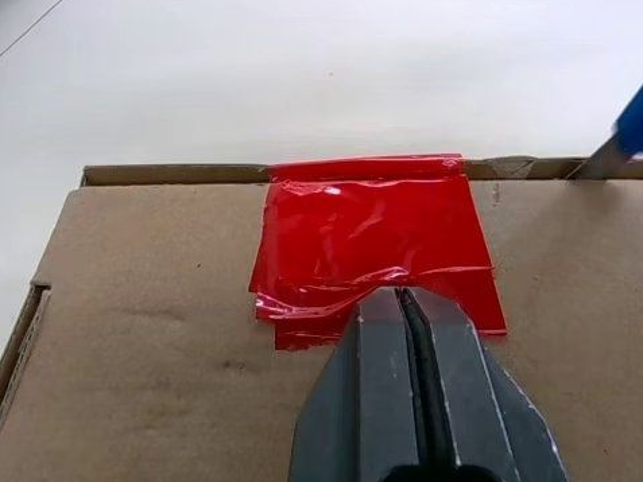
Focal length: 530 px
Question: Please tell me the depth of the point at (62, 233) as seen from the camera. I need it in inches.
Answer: 4.8 in.

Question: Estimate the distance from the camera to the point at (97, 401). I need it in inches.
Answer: 4.0 in.

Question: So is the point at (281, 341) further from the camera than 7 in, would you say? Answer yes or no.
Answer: No.

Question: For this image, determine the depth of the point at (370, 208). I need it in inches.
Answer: 4.7 in.

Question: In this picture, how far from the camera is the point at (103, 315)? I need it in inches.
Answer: 4.4 in.

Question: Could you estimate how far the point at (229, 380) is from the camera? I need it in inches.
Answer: 4.0 in.

